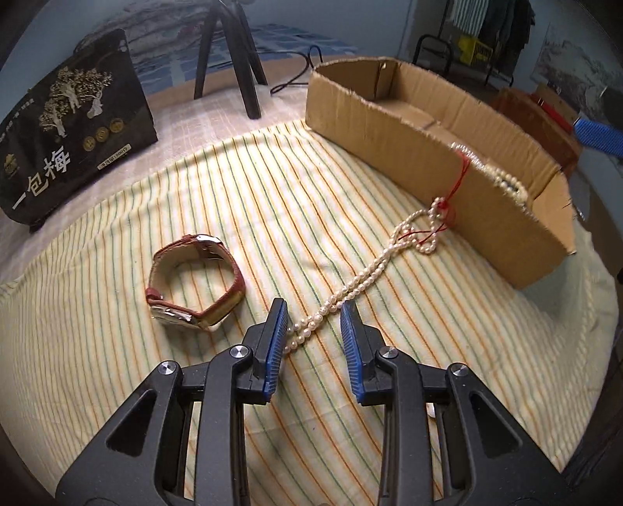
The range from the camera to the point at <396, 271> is 6 inches.
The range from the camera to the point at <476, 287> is 6 inches.
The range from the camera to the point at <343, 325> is 4 inches.
